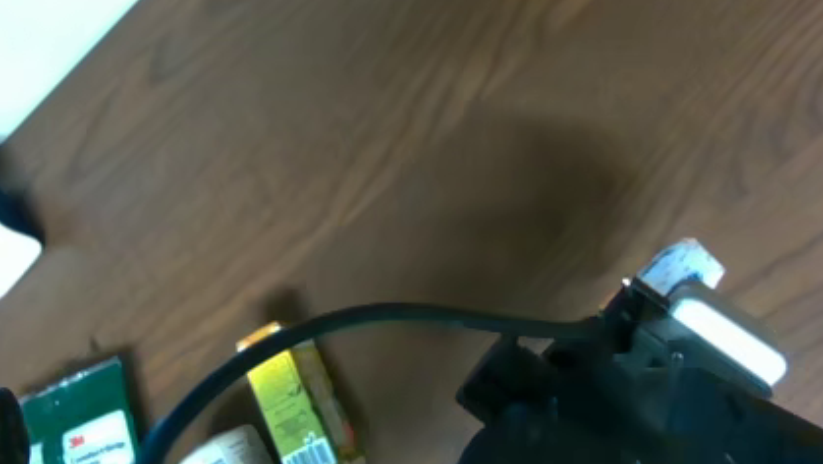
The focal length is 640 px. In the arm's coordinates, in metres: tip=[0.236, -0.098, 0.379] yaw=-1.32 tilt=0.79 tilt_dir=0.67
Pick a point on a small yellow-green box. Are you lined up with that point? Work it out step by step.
Small yellow-green box: pixel (309, 427)
Going straight down, the gripper lands at: (516, 399)
Error right in the picture ≈ -0.156 m
Error up in the picture ≈ -0.023 m
Picture right, in the arm's axes = (cos(yaw), sin(yaw)) = (cos(-1.32), sin(-1.32)) = (0.248, -0.969)
Picture up, in the arm's axes = (-sin(yaw), cos(yaw)) = (0.969, 0.248)
Move = error right · picture right + error up · picture up = -0.156 · (0.248, -0.969) + (-0.023) · (0.969, 0.248) = (-0.061, 0.145) m
Target = tip + move = (0.236, -0.098) + (-0.061, 0.145) = (0.175, 0.047) m
Distance to move = √((-0.061)² + 0.145²) = 0.157 m
Lined up (within 0.02 m)? 0.157 ≥ 0.02, so no
